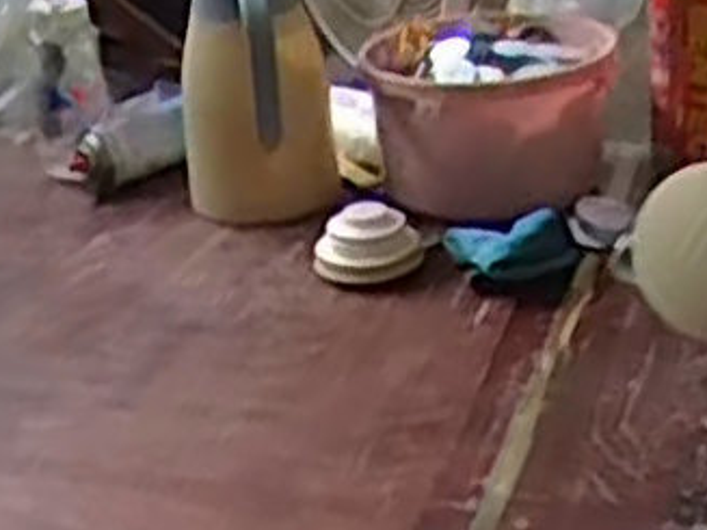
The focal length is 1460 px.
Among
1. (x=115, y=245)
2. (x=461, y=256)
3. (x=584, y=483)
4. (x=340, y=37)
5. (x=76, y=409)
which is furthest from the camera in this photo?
(x=340, y=37)

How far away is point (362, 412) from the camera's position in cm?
100.8

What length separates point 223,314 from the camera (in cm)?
112.2

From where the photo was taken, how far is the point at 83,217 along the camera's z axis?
1400 mm

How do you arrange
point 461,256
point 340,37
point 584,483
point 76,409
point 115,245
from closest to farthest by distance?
point 584,483
point 76,409
point 461,256
point 115,245
point 340,37

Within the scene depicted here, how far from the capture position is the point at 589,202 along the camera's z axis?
126.6 cm

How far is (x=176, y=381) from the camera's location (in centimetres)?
103.8

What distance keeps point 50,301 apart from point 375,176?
0.348 metres

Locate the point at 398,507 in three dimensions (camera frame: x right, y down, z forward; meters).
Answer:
(0.027, 0.146, 0.887)

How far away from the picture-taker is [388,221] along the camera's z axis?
118.0cm

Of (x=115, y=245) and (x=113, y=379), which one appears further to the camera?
(x=115, y=245)

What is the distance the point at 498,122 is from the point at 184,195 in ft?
1.034

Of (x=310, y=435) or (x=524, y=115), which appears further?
(x=524, y=115)

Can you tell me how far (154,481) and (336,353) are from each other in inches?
7.63

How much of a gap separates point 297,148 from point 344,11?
1.147ft

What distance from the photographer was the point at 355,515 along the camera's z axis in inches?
35.01

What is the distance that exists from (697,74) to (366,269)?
12.05 inches

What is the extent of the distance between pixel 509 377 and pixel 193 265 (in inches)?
13.30

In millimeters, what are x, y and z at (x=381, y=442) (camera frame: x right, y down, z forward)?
(18, 117, 966)

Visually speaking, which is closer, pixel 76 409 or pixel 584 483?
pixel 584 483

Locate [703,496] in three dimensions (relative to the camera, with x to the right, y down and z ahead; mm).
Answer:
(203, 135, 871)

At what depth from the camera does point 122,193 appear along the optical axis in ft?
4.649

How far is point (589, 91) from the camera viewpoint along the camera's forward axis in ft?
3.978
